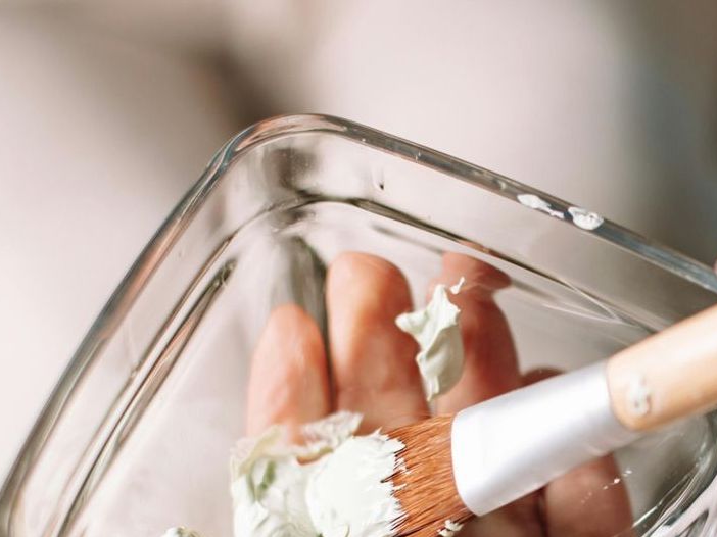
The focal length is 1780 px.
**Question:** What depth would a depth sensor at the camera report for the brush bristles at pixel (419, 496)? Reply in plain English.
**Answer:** Estimated at 0.310 m.

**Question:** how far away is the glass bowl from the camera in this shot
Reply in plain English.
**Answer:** Roughly 0.333 m from the viewpoint.

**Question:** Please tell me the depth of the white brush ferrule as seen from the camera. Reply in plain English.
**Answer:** That's 0.293 m.

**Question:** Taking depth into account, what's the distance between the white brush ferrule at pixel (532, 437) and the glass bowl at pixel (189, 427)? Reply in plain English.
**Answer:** roughly 0.073 m

